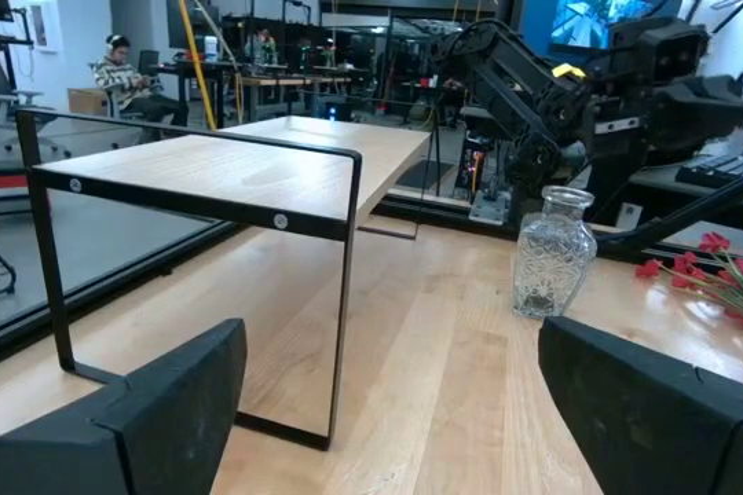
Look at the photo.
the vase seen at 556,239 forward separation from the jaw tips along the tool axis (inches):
11
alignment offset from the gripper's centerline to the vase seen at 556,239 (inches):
7 right, then 3 down
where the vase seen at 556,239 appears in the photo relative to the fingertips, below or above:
above
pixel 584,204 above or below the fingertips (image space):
above
